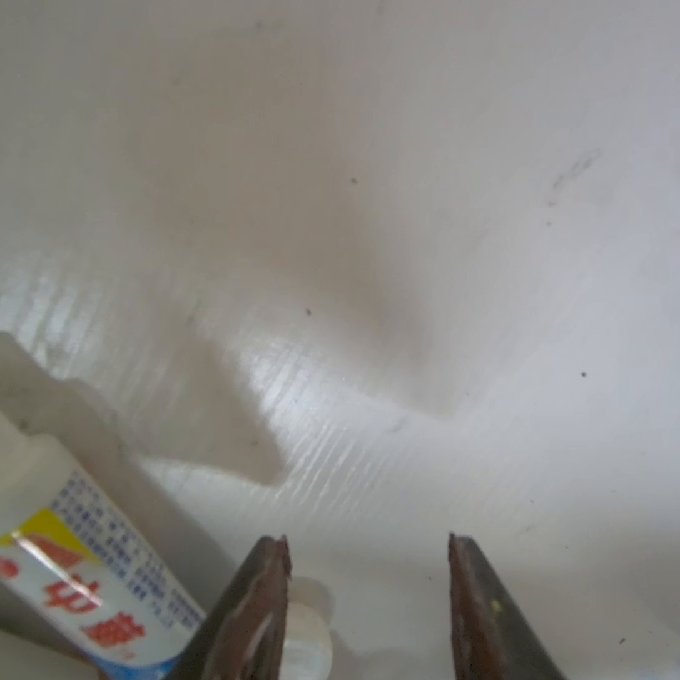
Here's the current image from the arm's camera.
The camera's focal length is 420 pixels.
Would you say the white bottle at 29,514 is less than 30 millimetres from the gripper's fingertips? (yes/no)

No.

